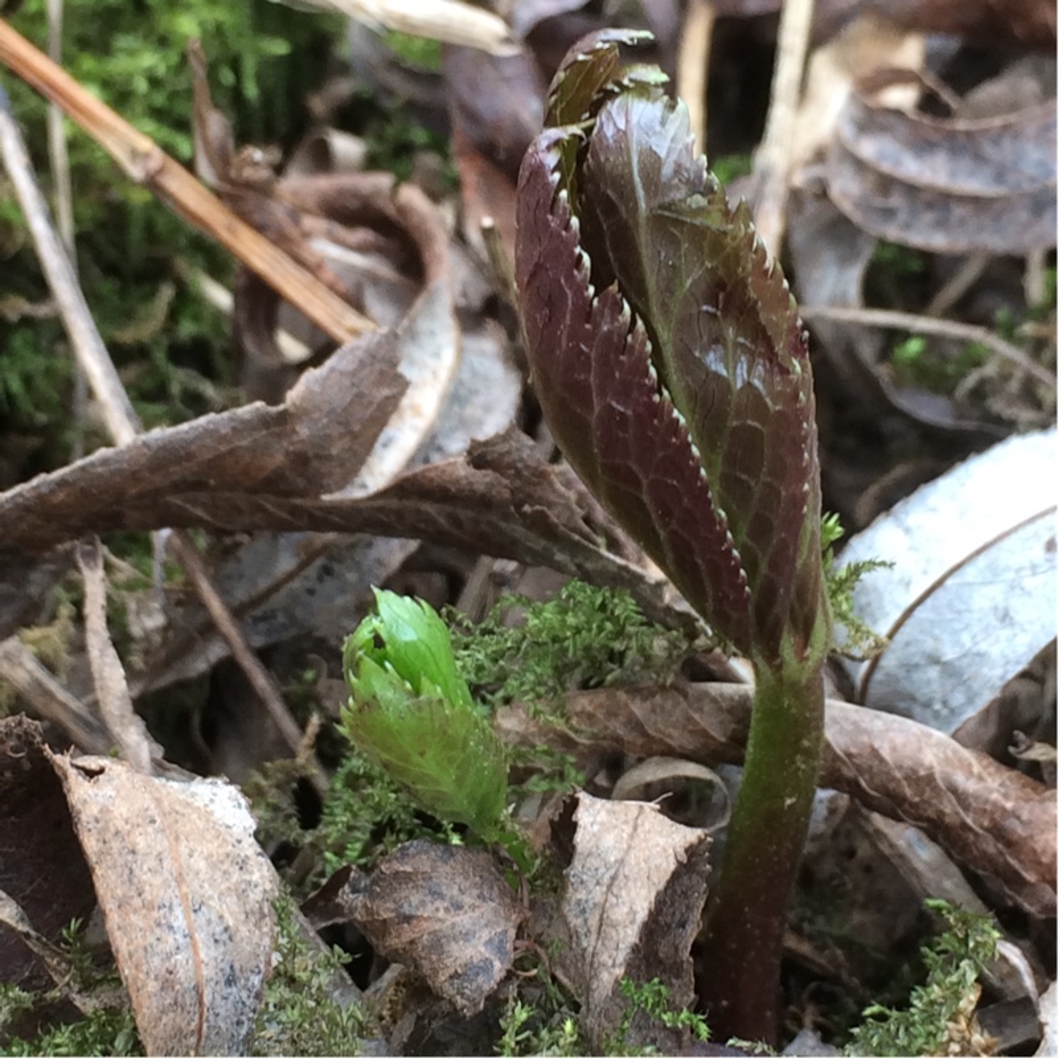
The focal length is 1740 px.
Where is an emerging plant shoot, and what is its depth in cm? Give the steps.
Location: (691, 443)
Edge pixels: (595, 39), (770, 1038)
Span in pixels = sqrt((770 - 595)^2 + (1038 - 39)^2) = 1014 px
Physical span: about 5.9 cm
Distance = focal length * physical span / span in pixels = 1740 * 5.9 / 1014 = 10.1 cm
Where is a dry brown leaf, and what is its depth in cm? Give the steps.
Location: (631, 911)
Edge pixels: (626, 1041), (636, 803)
Span in pixels = sqrt((636 - 626)^2 + (1041 - 803)^2) = 238 px
Physical span: about 1.5 cm
Distance = focal length * physical span / span in pixels = 1740 * 1.5 / 238 = 11.0 cm
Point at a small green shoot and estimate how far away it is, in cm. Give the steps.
Location: (426, 720)
Edge pixels: (376, 590), (524, 870)
Span in pixels = sqrt((524 - 376)^2 + (870 - 590)^2) = 317 px
Physical span: about 1.9 cm
Distance = focal length * physical span / span in pixels = 1740 * 1.9 / 317 = 10.4 cm
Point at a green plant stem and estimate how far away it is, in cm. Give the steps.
Location: (762, 856)
Edge pixels: (730, 1036), (796, 663)
Span in pixels = sqrt((796 - 730)^2 + (1036 - 663)^2) = 379 px
Physical span: about 2.5 cm
Distance = focal length * physical span / span in pixels = 1740 * 2.5 / 379 = 11.5 cm
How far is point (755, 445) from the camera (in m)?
0.10
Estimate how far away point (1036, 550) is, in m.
0.14
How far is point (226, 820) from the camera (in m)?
0.11
